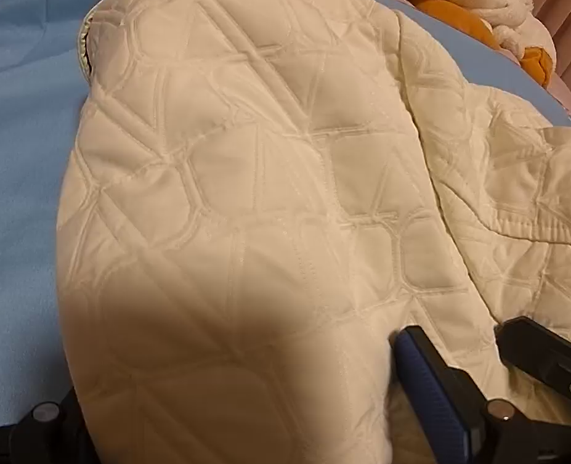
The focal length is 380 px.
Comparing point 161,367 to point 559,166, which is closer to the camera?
point 161,367

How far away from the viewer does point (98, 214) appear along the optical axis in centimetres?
7.8

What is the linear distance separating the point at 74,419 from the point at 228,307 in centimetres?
4.6

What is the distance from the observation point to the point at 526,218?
0.546 feet

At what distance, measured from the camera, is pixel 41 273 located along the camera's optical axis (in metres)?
0.152

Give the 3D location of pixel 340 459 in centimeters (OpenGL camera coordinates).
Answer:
(1.3, -5.2, -7.5)

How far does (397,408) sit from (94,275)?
0.086m

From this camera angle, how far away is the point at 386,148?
124 millimetres

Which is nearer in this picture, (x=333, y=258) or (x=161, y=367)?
(x=161, y=367)

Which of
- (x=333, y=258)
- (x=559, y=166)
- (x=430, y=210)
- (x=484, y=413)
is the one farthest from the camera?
(x=559, y=166)

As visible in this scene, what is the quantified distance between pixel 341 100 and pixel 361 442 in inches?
4.05

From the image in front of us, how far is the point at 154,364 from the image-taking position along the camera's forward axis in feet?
0.235

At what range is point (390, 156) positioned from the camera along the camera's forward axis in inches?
4.88

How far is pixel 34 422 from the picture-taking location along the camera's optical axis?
0.063 metres

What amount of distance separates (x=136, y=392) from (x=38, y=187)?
16.3cm

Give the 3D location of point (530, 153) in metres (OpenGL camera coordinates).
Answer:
(0.135, 0.044, -0.174)

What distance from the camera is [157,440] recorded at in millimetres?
68
